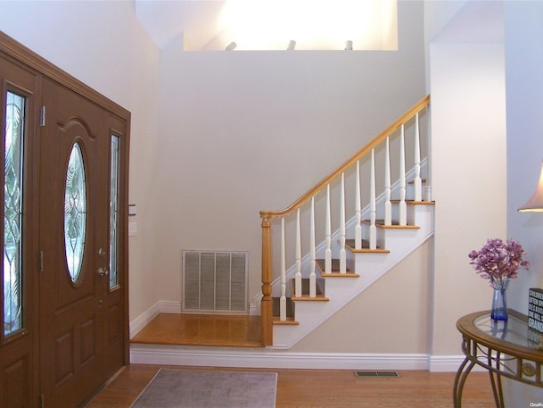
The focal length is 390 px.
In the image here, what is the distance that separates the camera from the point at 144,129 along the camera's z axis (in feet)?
12.8

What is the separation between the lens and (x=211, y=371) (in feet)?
10.9

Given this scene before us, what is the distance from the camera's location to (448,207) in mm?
3284

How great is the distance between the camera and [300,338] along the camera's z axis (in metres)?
3.38

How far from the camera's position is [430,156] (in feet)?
10.9

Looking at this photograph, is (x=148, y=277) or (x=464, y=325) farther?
(x=148, y=277)

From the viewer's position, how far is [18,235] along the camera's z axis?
2.07 meters

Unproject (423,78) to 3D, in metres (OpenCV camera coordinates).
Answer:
(1.66, -1.37, 4.26)

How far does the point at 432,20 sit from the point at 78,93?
9.35 feet

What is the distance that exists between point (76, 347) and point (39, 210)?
3.28ft

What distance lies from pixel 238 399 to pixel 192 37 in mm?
3742

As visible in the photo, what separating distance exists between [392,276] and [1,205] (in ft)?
9.22

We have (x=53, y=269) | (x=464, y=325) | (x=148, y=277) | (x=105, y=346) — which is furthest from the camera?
(x=148, y=277)

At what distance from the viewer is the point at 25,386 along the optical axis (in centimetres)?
210

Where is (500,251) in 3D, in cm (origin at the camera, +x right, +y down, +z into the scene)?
(115, 24, 196)

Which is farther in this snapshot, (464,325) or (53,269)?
(53,269)

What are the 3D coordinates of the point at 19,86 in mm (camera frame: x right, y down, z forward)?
(-1291, -602, 2028)

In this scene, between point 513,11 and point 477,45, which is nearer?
point 513,11

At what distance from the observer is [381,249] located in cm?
335

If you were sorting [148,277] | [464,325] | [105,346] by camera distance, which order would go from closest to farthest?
[464,325] → [105,346] → [148,277]

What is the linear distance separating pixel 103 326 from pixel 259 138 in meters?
2.39

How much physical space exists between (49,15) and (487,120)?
327 centimetres

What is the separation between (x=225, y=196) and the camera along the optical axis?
4.32 metres
